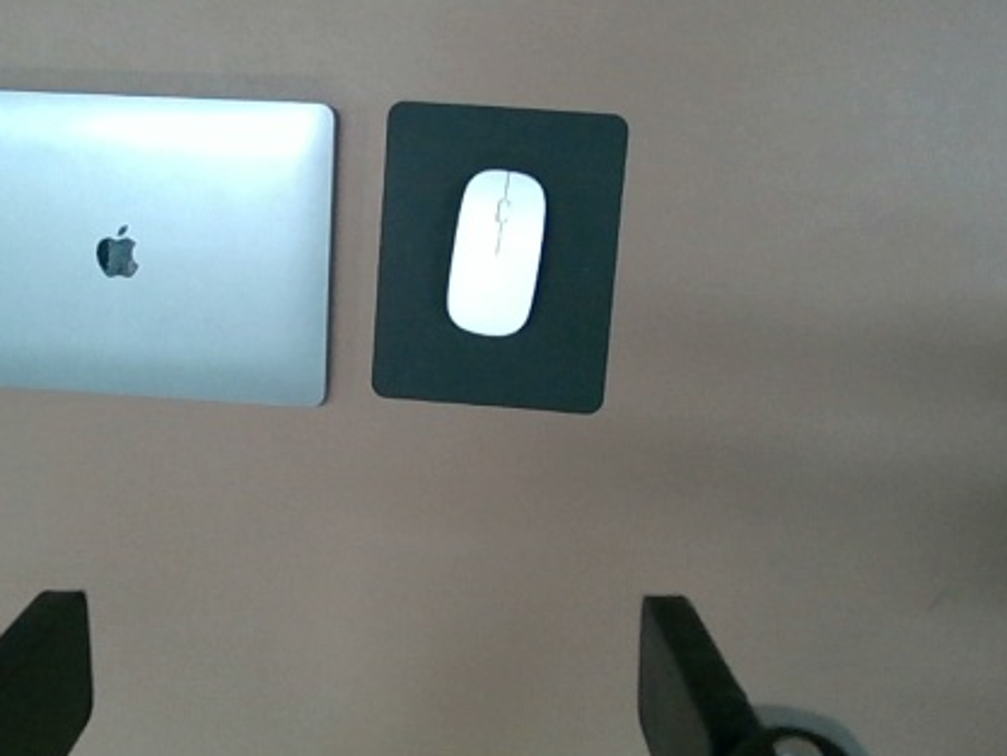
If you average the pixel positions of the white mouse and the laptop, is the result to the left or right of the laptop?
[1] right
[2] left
1
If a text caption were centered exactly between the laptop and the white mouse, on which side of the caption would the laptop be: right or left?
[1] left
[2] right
1
